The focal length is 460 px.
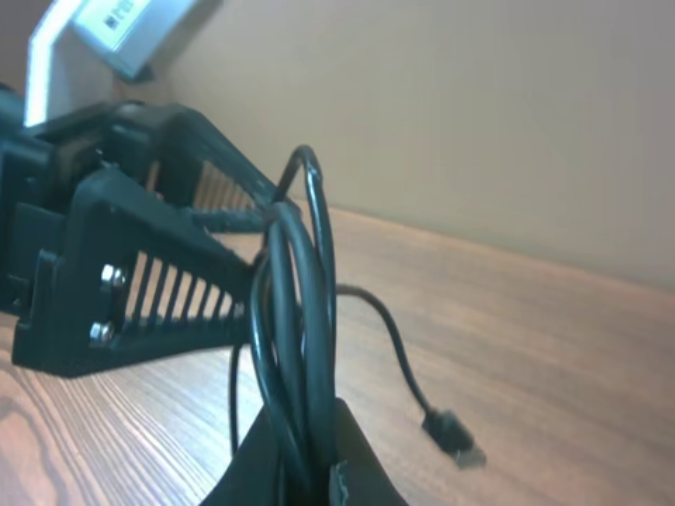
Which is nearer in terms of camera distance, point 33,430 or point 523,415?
point 523,415

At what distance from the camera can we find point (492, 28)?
563 millimetres

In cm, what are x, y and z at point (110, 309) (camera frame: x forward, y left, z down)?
(13.3, 6.8, 1.7)

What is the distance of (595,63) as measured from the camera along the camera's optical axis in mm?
521

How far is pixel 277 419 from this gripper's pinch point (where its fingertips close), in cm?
2.0

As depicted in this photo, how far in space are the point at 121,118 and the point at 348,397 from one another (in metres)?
0.448

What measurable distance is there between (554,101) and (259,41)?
50.4cm

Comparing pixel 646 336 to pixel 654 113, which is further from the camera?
pixel 646 336

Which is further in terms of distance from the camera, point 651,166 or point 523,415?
point 651,166

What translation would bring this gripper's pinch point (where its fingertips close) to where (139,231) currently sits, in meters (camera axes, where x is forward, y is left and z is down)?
(0.031, 0.050, -0.041)

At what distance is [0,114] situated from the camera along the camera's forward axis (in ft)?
0.502

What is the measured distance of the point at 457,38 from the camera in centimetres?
59.5

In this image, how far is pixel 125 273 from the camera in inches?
5.12

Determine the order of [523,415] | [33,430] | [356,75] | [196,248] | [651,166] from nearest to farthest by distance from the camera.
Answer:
1. [196,248]
2. [523,415]
3. [651,166]
4. [33,430]
5. [356,75]

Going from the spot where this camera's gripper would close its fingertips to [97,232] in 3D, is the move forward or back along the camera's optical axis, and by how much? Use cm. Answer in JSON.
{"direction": "forward", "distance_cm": 2.6}

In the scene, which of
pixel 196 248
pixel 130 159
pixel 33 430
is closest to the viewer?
pixel 196 248

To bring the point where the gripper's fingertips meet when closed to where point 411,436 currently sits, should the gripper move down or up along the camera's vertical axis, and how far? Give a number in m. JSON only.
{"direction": "down", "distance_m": 0.163}

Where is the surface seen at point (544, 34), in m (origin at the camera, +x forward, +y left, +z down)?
(0.533, -0.237, -0.250)

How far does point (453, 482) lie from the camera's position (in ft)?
1.475

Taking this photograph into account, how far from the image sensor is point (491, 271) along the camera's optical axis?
68.3cm

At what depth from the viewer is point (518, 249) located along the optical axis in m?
0.716

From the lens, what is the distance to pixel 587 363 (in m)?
0.535

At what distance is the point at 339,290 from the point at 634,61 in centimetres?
46.0

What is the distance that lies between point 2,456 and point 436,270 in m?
0.647

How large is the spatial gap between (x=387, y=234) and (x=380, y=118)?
197mm

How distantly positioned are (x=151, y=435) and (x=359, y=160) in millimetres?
545

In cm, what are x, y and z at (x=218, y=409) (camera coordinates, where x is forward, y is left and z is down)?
(56.4, 15.0, 19.7)
